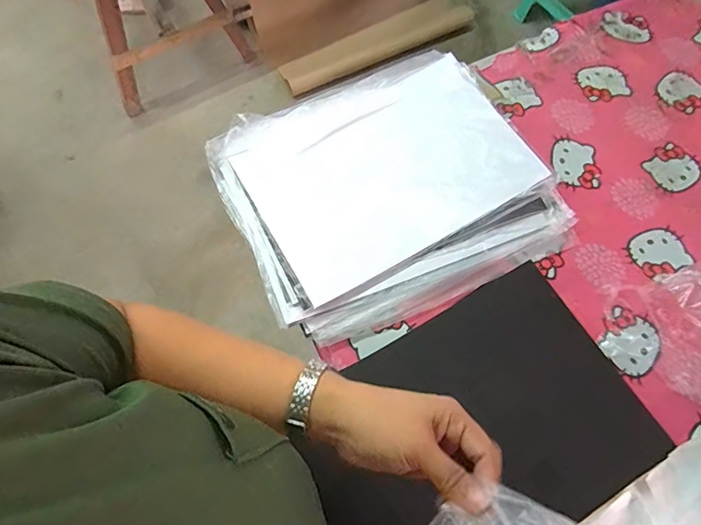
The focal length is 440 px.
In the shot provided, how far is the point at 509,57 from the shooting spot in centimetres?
72.7

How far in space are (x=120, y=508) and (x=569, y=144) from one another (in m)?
0.706

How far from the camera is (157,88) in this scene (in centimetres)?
160.7

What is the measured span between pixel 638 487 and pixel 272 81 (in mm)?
1599

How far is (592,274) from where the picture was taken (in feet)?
1.922

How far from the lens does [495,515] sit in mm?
277

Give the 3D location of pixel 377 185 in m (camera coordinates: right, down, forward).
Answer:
(0.038, -0.108, 0.608)

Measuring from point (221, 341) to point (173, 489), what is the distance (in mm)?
147

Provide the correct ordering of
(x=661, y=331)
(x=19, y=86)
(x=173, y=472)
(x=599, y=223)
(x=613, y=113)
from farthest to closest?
(x=19, y=86) > (x=613, y=113) > (x=599, y=223) > (x=661, y=331) > (x=173, y=472)

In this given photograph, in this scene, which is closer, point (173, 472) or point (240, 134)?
point (173, 472)

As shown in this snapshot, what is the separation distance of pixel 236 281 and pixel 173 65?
848 millimetres

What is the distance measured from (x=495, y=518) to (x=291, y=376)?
0.167m

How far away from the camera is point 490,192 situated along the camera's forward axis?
600 millimetres

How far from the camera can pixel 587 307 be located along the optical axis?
1.865ft

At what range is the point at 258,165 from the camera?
0.617 meters

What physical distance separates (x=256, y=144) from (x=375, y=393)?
0.427 metres

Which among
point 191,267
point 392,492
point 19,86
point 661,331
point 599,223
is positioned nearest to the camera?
point 392,492

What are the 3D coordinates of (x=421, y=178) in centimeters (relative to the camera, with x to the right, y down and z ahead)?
(10.0, -11.8, 61.0)

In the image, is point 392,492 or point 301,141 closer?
point 392,492

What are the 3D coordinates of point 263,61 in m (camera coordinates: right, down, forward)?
(-0.328, -0.754, 1.634)

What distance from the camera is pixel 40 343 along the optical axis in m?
0.225

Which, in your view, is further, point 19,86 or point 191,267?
point 19,86

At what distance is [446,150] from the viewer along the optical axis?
2.041 feet
